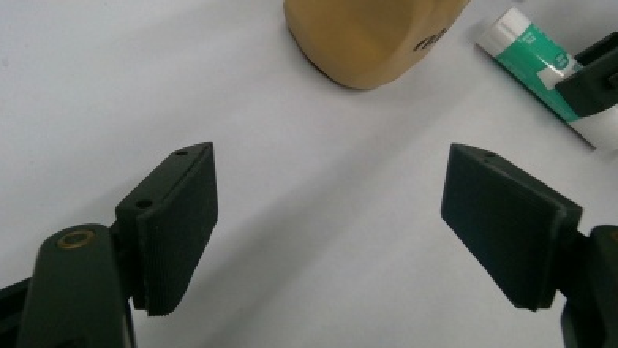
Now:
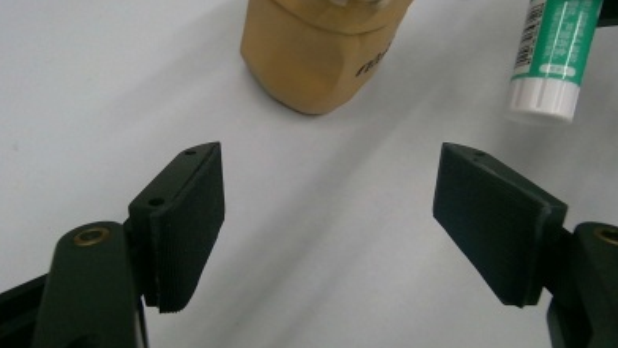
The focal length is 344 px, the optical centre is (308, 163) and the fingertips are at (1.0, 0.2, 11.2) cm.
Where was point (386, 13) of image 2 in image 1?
out of view
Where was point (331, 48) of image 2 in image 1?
[401, 5]
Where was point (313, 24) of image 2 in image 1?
out of view
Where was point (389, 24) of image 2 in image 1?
out of view
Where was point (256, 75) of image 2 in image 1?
[296, 34]
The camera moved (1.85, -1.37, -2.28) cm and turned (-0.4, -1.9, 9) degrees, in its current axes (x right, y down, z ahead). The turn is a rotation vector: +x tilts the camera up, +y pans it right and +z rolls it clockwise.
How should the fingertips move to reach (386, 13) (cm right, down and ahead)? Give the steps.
Match in image 1: out of view, so can't triangulate
Estimated depth: about 13.8 cm
Right of the camera = (x - centre x) * depth / focal length = (386 - 308) * 13.8 / 344 = 3.1 cm
Down from the camera = (y - centre y) * depth / focal length = (13 - 163) * 13.8 / 344 = -6.0 cm
From the fingertips = (right, down, depth) - fingertips = (3.1, -6.0, 13.8) - (1.0, 0.2, 11.2) = (2.1, -6.2, 2.6) cm
Is that point where the fingertips would close? no
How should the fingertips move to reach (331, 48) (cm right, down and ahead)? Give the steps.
Match in image 1: (401, 5)
Lens distortion: small
Corrected for the turn = (401, 5) rotated by (0.4, 1.9, -9) degrees = (387, -13)
Shift in y = -13 - 48 = -61 px
Pixels from centre = -13 - 163 = -176 px
Depth = (focal length * move down - pixels from centre * move ahead) / shift = (344 * (-1.37) - (-176) * (-2.28)) / (-61) = (-471.28 - 401.28) / (-61) = -872.56 / (-61) = 14.3 cm
Right of the camera = (x - centre x) * depth / focal length = (331 - 308) * 14.3 / 344 = 1.0 cm
Down from the camera = (y - centre y) * depth / focal length = (48 - 163) * 14.3 / 344 = -4.8 cm
From the fingertips = (right, down, depth) - fingertips = (1.0, -4.8, 14.3) - (1.0, 0.2, 11.2) = (0.0, -5.0, 3.1) cm
Is that point where the fingertips would close? no
